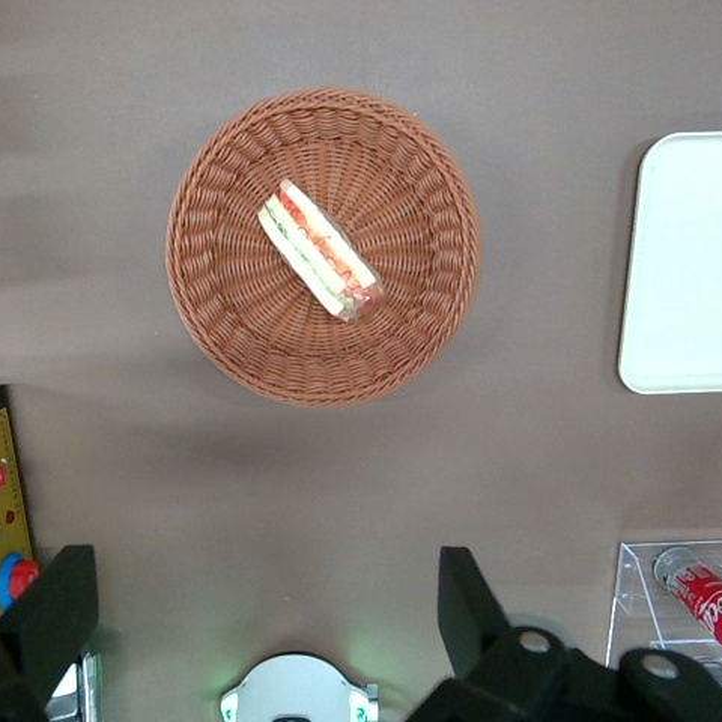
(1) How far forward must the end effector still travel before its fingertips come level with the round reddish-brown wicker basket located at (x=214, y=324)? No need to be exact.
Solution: 43cm
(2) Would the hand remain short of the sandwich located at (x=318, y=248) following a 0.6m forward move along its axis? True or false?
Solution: False
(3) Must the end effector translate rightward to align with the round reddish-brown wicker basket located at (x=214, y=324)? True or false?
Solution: False
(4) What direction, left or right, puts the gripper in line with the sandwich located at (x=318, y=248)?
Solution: Right
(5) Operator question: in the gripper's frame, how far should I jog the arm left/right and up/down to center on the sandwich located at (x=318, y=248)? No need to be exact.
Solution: Right: 2cm, up: 10cm
